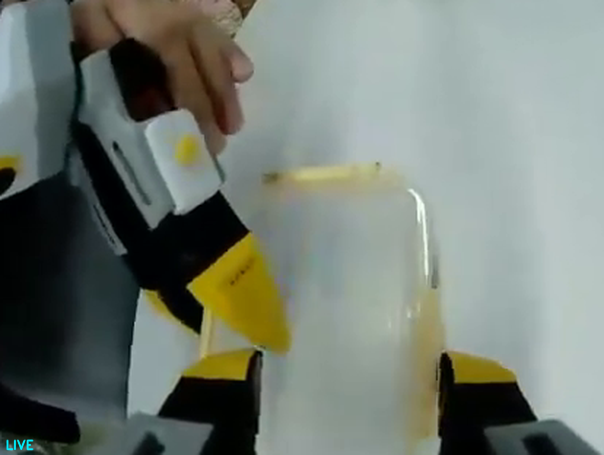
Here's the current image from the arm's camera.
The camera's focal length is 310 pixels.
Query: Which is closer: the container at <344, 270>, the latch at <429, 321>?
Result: Closer: the latch
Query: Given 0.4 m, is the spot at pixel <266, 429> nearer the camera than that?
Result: yes
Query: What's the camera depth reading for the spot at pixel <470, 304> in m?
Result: Depth: 0.165 m.
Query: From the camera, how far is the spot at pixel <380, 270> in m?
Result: Roughly 0.200 m.
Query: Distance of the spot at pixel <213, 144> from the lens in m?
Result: Roughly 0.121 m.
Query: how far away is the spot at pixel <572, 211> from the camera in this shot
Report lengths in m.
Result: Depth: 0.148 m.
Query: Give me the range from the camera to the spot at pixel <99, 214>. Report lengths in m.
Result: About 0.138 m from the camera.
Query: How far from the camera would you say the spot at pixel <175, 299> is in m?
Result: Somewhere near 0.154 m.
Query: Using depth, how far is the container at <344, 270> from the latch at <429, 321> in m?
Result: My estimate is 0.068 m.
